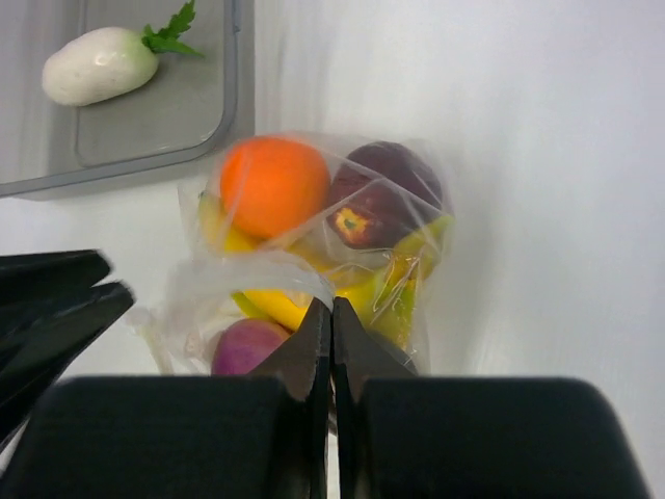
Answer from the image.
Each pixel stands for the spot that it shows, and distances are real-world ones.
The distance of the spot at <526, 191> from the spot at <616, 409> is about 16.5 cm.
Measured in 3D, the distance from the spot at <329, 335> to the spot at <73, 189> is 43.4 cm.
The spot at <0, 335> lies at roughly 10.3 cm from the camera.
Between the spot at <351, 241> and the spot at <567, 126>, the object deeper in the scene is the spot at <567, 126>.
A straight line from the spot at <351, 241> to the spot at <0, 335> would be 19.0 cm long.
